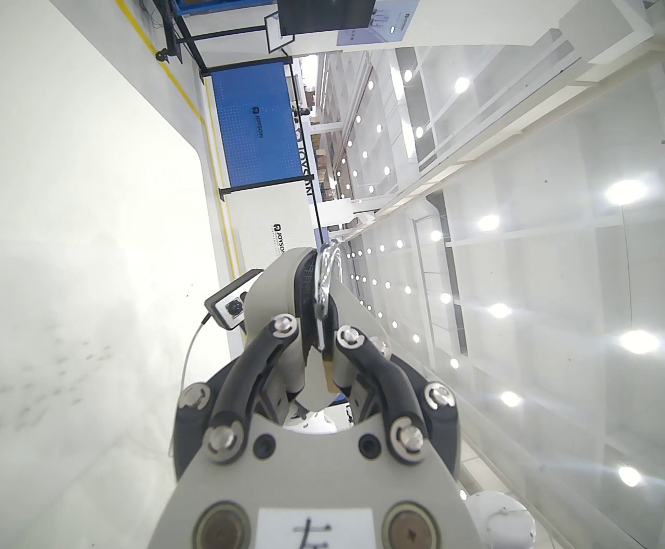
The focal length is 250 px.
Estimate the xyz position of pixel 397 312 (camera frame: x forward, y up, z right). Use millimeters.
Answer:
(6776, -1031, 2039)

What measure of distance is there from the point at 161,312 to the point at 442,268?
5.655 metres

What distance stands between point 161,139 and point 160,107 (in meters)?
1.920

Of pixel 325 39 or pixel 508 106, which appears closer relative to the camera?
pixel 325 39

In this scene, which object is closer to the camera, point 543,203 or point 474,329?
point 543,203

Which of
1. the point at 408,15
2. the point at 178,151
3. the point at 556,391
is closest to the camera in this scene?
the point at 178,151

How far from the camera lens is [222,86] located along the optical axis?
2778mm

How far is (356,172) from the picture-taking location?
6.447 m

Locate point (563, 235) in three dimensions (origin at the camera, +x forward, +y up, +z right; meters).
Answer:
(3.371, 0.560, 3.458)

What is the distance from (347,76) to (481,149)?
3314mm

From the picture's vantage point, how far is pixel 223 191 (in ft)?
9.548

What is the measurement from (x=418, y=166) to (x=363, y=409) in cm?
571.8

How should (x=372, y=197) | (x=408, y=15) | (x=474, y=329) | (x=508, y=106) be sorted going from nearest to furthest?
(x=408, y=15)
(x=508, y=106)
(x=474, y=329)
(x=372, y=197)

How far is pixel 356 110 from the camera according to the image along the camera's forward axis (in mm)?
5756

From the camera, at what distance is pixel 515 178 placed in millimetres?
3784

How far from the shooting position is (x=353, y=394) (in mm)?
92

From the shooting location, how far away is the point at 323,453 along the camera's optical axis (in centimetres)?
5.8

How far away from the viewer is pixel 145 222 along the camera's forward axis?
13.77 inches

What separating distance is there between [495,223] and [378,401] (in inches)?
200.49

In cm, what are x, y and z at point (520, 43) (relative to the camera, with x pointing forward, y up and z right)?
(291.6, 304.7, 260.6)

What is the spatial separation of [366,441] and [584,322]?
4985 mm

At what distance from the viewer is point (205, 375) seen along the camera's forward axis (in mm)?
482

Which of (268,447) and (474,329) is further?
(474,329)
